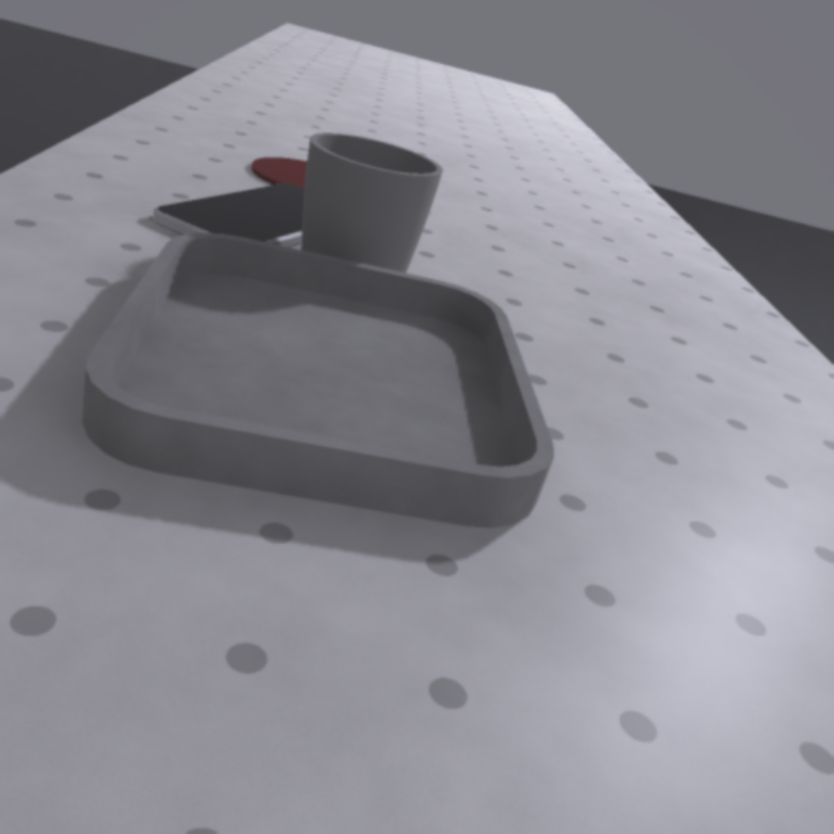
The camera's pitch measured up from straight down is 62°.
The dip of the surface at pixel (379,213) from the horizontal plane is 85°.
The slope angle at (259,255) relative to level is 90°.
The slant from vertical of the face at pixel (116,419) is 0°.
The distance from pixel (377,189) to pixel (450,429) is 6.3 inches.
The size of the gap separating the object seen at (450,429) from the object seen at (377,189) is 0.6 inches.
